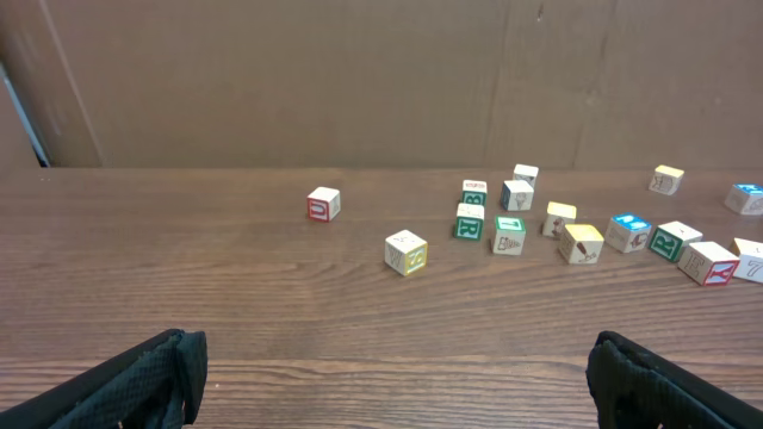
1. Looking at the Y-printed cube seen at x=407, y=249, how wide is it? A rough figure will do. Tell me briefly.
Something like 0.04 metres.
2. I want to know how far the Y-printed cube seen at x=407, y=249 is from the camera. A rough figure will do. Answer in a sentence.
It's about 0.38 metres away.
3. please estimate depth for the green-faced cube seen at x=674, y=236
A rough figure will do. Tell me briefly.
0.40 metres.
